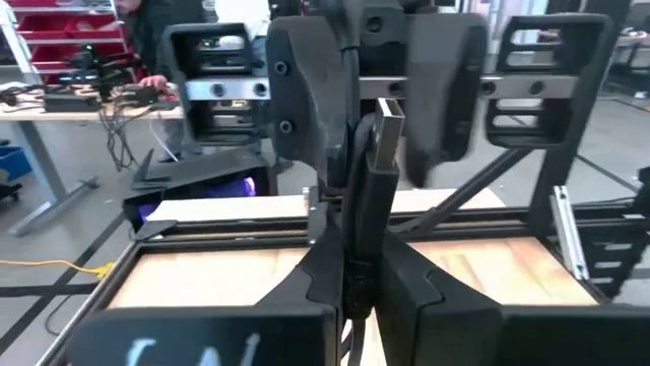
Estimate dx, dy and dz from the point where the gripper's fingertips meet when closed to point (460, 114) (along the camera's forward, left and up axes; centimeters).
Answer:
(2.3, -4.3, 4.8)

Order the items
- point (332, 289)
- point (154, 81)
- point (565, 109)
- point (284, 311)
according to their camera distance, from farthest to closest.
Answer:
point (154, 81)
point (565, 109)
point (332, 289)
point (284, 311)

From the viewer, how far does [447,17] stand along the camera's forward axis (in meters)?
0.120

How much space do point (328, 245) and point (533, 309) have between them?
5.8 centimetres

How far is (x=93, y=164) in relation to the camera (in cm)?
290.6

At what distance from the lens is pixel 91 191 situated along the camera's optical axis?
2488 millimetres

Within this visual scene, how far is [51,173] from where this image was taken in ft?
7.309

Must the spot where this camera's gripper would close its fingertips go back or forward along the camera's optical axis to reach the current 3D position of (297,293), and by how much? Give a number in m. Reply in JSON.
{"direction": "back", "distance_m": 0.046}

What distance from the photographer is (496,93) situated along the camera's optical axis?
141 millimetres

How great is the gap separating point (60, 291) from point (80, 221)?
681 millimetres

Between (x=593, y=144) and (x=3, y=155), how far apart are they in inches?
194.79

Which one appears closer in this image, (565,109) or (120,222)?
(565,109)

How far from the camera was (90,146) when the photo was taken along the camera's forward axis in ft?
10.625

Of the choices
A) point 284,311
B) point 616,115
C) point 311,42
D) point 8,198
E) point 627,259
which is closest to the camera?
point 284,311

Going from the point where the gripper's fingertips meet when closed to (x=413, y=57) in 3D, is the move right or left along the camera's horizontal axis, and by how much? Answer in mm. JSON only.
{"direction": "right", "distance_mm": 22}

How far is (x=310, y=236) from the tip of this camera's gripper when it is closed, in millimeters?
483

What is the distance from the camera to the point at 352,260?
3.59 inches

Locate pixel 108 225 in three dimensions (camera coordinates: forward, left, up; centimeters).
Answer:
(209.8, 141.3, -25.0)

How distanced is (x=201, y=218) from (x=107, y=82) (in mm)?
1508

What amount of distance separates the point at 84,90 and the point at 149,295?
1658 mm

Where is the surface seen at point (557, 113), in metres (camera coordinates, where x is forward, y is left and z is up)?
(0.151, -0.106, 0.034)

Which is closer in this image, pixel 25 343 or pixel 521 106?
pixel 521 106

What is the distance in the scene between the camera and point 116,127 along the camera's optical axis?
5.485ft

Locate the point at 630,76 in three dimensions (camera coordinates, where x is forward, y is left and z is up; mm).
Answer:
(3927, -3644, 1318)

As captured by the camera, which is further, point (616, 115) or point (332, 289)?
point (616, 115)

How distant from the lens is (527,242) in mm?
593

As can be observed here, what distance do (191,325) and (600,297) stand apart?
2.034 feet
